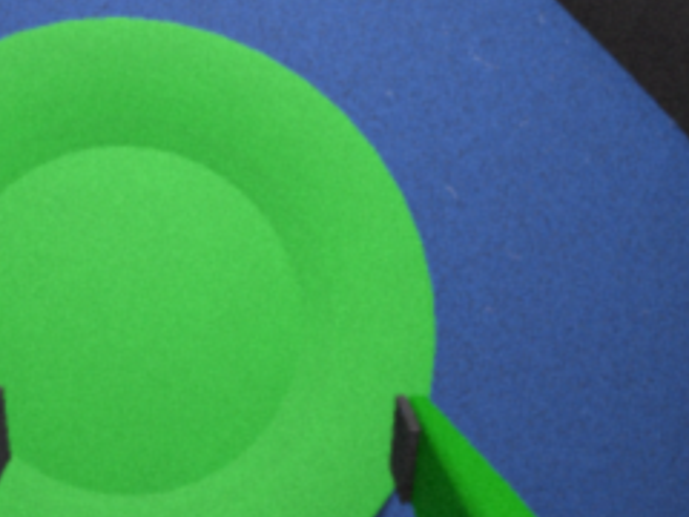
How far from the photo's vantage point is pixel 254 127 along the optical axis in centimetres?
29.8

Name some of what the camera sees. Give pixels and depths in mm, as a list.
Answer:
- plate (130, 317): 273 mm

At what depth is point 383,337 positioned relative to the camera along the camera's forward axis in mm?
294

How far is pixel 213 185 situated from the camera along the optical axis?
0.295m

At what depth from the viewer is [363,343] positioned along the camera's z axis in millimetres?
293

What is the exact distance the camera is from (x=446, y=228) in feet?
1.083

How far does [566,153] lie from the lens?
14.27 inches

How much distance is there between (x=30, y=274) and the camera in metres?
0.264

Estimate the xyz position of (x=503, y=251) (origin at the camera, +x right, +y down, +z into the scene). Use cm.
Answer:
(6.8, -0.2, 33.7)

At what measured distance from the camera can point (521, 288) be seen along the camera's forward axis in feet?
1.102
